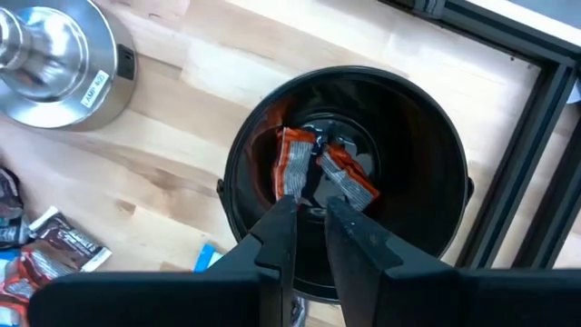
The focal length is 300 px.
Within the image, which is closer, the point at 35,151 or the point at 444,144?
the point at 444,144

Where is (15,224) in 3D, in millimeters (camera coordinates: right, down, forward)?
(-271, 62, 289)

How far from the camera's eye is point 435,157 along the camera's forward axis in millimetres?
205

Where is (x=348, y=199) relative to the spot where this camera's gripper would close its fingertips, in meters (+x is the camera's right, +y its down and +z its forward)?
(0.044, 0.017, 0.170)

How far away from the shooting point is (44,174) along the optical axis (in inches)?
11.69

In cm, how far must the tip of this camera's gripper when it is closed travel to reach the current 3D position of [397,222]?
15.4

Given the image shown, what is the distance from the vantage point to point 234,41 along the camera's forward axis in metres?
0.285

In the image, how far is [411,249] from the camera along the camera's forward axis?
6.7 centimetres

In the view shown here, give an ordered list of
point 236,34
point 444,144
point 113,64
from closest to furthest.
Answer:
point 444,144, point 113,64, point 236,34

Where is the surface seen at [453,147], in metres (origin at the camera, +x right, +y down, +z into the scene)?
(0.100, -0.009, 0.180)

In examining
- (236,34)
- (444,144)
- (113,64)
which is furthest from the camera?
(236,34)

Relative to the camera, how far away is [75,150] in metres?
0.295

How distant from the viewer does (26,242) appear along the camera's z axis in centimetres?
29.2

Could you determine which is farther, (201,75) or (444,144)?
(201,75)

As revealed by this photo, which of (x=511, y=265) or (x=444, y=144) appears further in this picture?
(x=511, y=265)

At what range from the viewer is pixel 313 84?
0.594 feet

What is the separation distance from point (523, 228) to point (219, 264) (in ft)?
1.148

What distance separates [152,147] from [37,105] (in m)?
0.099

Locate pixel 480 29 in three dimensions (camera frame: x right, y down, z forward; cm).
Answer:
(17.5, -12.2, 26.9)

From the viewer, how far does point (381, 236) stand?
0.238 feet

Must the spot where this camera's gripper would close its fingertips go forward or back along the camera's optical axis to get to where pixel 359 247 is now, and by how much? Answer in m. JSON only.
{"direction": "back", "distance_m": 0.039}

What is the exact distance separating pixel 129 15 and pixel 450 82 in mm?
320

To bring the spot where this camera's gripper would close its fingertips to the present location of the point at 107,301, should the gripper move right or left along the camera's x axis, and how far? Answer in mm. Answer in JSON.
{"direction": "left", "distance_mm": 32}

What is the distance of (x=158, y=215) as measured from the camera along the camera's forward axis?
0.982ft

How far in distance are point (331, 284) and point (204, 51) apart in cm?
23.7

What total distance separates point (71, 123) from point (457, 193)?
314mm
